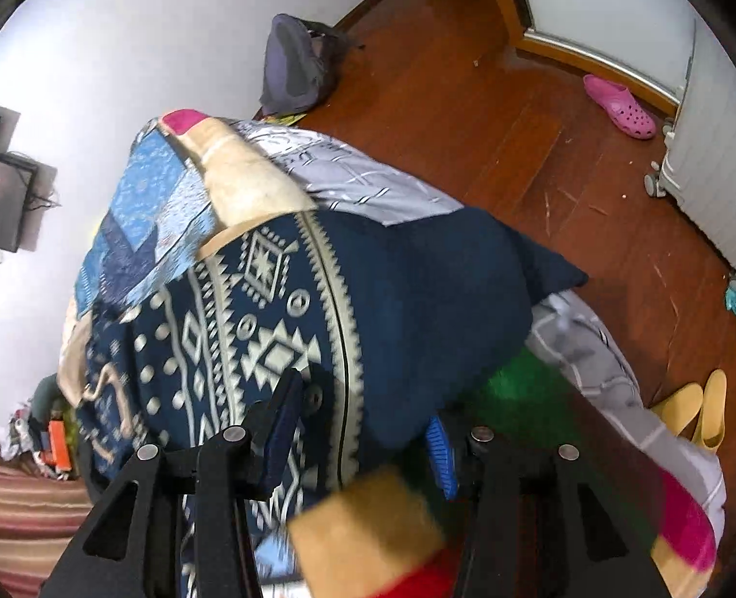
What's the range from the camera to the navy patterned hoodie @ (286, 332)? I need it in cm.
12.6 centimetres
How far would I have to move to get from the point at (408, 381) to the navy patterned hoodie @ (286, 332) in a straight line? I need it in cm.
5.7 centimetres
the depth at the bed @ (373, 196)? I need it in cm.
32.1 centimetres
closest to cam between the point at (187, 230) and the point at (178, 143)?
The point at (187, 230)
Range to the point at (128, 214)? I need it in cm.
43.5 centimetres
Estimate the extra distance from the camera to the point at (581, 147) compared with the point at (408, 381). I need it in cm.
42.8 centimetres
